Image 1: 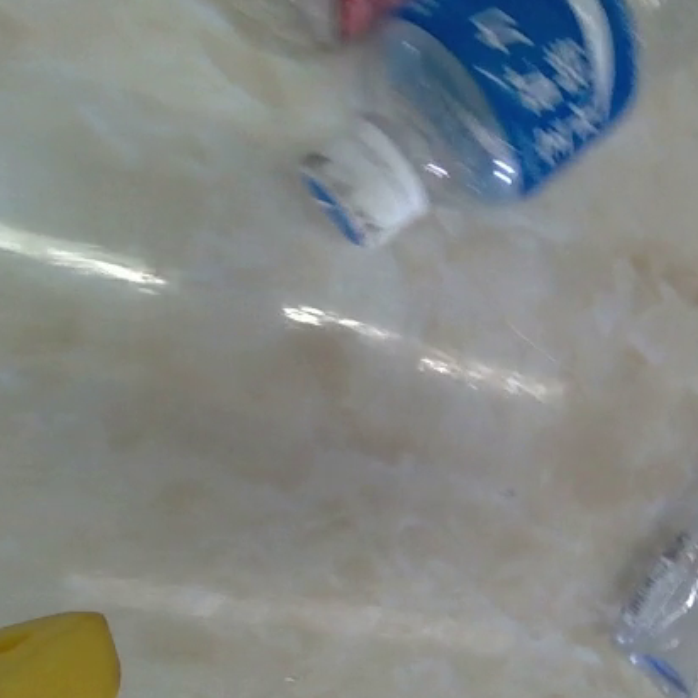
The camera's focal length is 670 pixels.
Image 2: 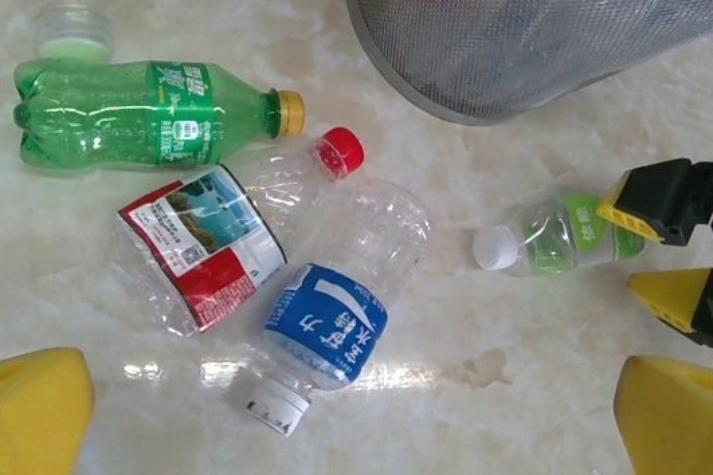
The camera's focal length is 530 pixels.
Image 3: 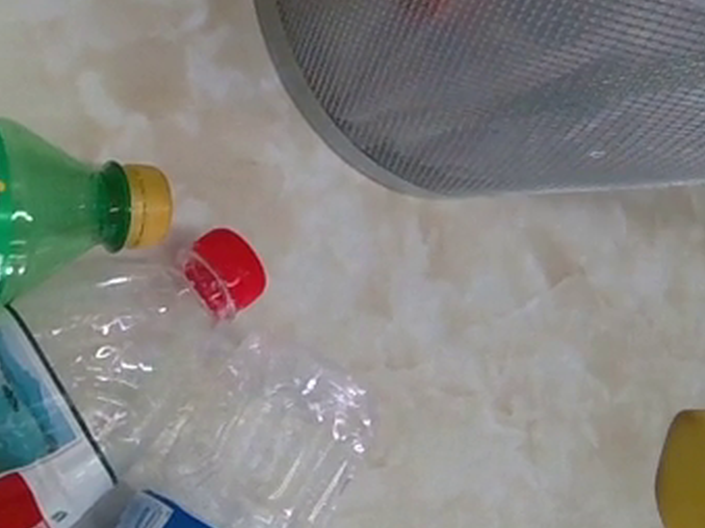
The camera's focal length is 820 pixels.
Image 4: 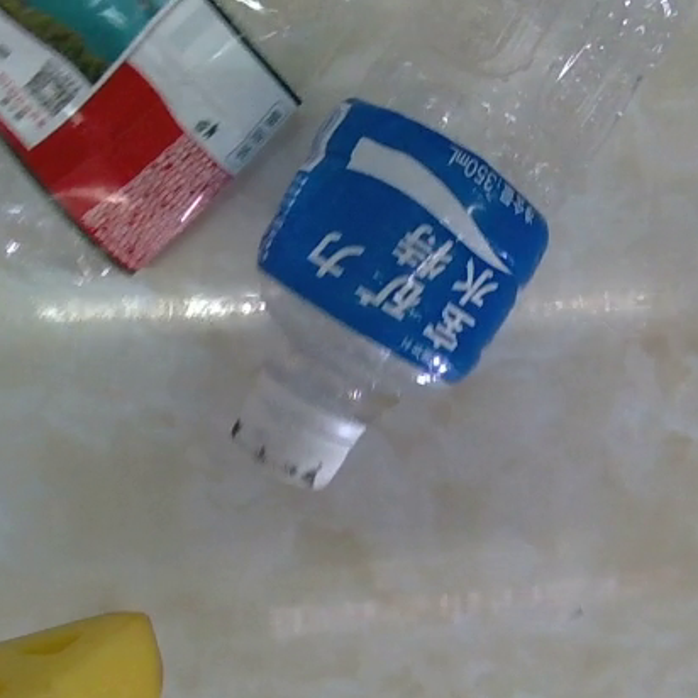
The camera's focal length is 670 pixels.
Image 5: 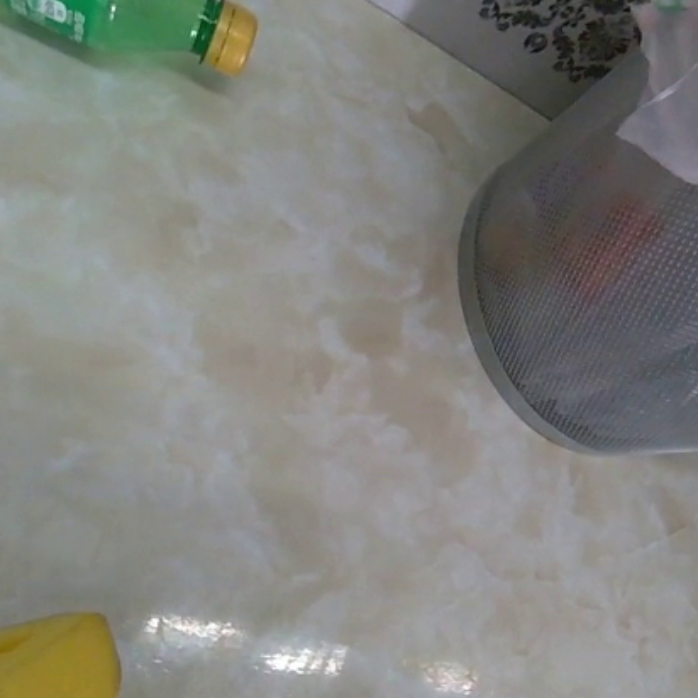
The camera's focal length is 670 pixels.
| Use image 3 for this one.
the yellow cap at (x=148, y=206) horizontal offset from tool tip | left by 36mm |
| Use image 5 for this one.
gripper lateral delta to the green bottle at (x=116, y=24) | left by 142mm |
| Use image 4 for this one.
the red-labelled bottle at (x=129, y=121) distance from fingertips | 143mm |
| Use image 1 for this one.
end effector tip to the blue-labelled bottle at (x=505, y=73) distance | 136mm |
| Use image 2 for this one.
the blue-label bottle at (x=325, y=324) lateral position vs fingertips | left by 15mm |
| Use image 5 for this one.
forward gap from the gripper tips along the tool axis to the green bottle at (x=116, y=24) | 255mm |
